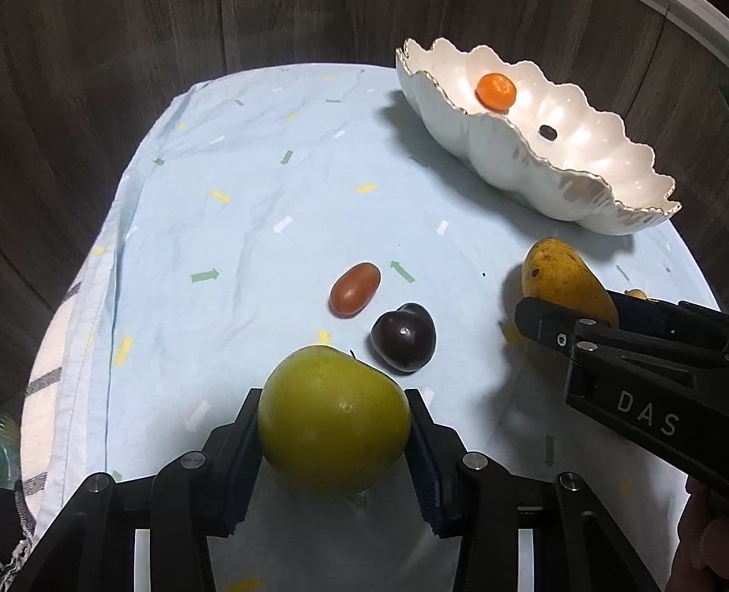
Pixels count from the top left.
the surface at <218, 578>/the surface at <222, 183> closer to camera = surface at <218, 578>
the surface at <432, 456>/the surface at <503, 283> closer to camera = surface at <432, 456>
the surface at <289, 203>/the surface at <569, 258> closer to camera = surface at <569, 258>
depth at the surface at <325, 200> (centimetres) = 20.0
